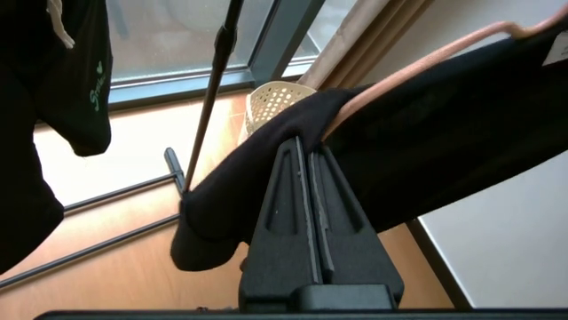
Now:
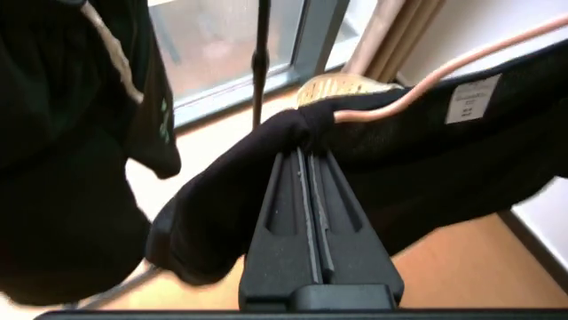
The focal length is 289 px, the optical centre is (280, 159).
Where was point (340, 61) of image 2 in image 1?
[297, 73]
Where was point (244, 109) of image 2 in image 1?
[191, 102]
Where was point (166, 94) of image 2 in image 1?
[105, 56]
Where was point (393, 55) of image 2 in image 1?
[348, 77]
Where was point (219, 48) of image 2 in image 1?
[175, 30]
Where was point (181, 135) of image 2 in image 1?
[114, 116]
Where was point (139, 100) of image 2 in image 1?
[68, 46]
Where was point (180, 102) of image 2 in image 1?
[119, 78]
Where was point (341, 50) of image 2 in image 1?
[299, 63]
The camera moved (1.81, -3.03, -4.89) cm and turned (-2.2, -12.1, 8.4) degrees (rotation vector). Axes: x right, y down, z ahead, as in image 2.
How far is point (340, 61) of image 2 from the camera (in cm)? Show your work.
In image 1: (297, 73)
Lens distortion: small
Without the rotation = (297, 73) rotated by (2.2, 12.1, -8.4) degrees = (346, 52)
Parallax in y = 52 - 61 = -9 px, too small to triangulate
Depth by eye ≈ 162.4 cm
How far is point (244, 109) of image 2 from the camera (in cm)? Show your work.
In image 1: (191, 102)
Lens distortion: small
Without the rotation = (191, 102) rotated by (2.2, 12.1, -8.4) degrees = (246, 102)
Parallax in y = 102 - 109 = -7 px, too small to triangulate
Depth by eye ≈ 150.9 cm
